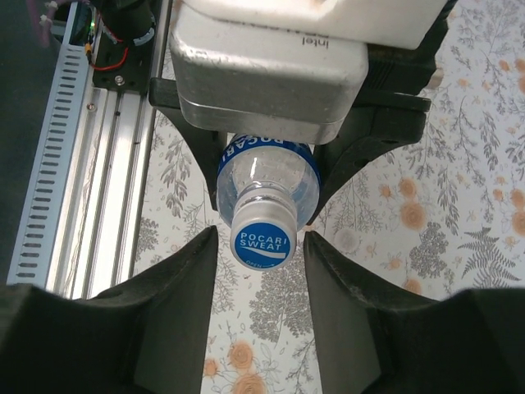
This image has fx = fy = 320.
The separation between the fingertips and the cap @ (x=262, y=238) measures 1.0 cm.
